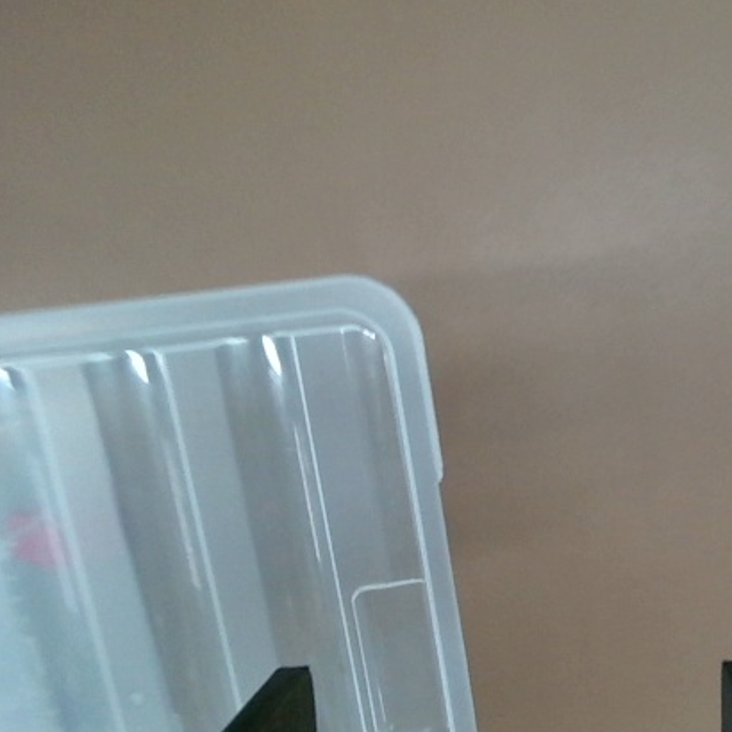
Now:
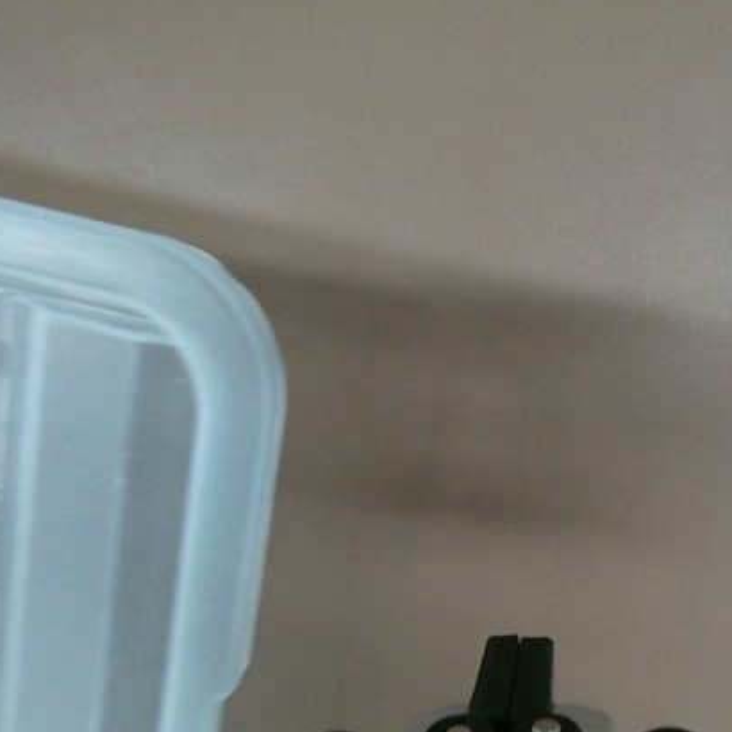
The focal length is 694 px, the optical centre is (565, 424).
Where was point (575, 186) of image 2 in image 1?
[488, 210]
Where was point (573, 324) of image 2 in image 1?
[516, 290]
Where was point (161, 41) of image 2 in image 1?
[203, 211]
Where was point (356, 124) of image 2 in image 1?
[343, 218]
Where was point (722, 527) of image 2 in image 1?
[648, 378]
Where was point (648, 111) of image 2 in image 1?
[514, 153]
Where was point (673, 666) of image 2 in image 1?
[653, 475]
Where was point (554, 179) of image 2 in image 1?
[474, 210]
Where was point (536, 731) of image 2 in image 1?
on the gripper
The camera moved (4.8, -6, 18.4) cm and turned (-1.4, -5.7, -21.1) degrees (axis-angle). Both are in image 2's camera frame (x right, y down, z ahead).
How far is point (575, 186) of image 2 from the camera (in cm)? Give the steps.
Same point in image 1: (488, 210)
Lens distortion: small
With the camera's turn undone = (488, 210) rotated by (1.4, 5.7, 21.1) degrees = (641, 191)
Parallax in x = 641 - 575 = 66 px
Pixels from centre = 641 - 565 = 76 px
Depth = (focal length · move right - pixels from centre · move ahead) / parallax = (694 · 4.8 - 76 · 18.4) / 66 = (3331.2 - 1398.4) / 66 = 1932.8 / 66 = 29.3 cm
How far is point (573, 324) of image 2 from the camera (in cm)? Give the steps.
Same point in image 1: (516, 290)
Lens distortion: small
With the camera's turn undone = (516, 290) rotated by (1.4, 5.7, 21.1) degrees = (638, 276)
Parallax in x = 638 - 573 = 65 px
Pixels from centre = 638 - 565 = 73 px
Depth = (focal length · move right - pixels from centre · move ahead) / parallax = (694 · 4.8 - 73 · 18.4) / 65 = (3331.2 - 1343.2) / 65 = 1988 / 65 = 30.6 cm
